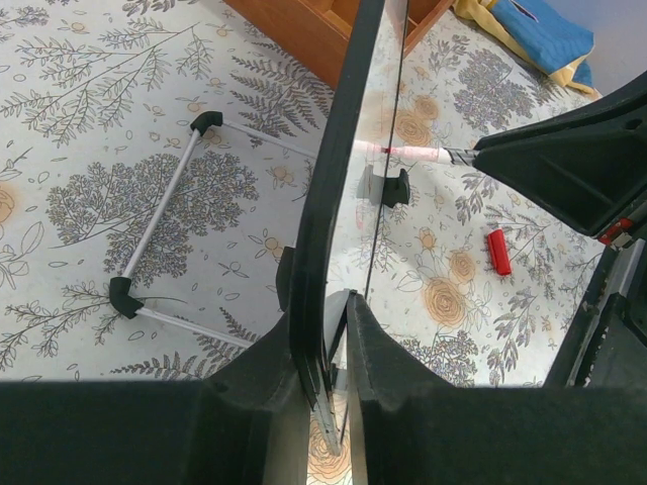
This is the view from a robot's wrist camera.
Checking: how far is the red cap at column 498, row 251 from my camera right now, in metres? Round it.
Roughly 0.38 metres.
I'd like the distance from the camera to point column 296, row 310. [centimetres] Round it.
Roughly 8 centimetres.
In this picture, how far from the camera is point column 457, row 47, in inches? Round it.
Roughly 20 inches.
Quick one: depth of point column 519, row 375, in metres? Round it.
Roughly 0.34 metres.
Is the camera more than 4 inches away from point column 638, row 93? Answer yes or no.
Yes.
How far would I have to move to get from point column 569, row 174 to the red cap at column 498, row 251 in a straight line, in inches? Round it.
Roughly 6 inches.
